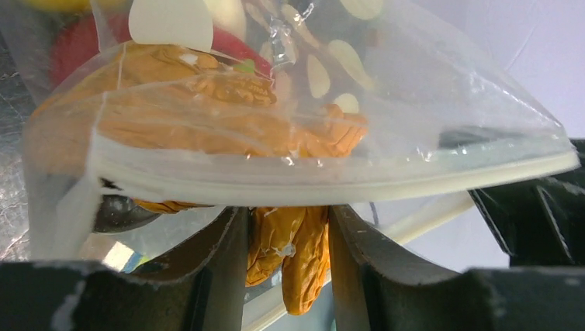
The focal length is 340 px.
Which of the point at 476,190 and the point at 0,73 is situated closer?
the point at 476,190

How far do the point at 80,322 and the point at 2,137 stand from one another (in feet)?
0.736

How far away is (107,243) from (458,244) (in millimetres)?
678

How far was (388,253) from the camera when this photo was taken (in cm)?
8.4

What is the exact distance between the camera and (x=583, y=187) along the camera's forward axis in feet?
0.371

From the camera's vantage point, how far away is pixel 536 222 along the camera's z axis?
14.6 centimetres

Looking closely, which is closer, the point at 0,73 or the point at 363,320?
the point at 363,320

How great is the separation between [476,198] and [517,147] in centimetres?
3.6

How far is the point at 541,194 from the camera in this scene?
128mm

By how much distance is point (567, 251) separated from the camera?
14.2cm

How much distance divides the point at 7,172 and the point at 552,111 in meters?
0.710

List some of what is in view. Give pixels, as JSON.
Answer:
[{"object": "bag", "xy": [425, 105]}, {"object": "zipper", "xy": [332, 179]}]

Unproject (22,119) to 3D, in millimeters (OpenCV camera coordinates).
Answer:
(-165, -28, 203)

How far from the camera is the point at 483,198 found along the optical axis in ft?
0.472

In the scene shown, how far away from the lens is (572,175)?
0.376 ft

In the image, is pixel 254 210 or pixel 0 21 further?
pixel 0 21

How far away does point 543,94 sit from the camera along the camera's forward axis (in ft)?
1.820

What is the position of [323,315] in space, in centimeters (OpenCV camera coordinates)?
(6.8, 33.3, 74.3)
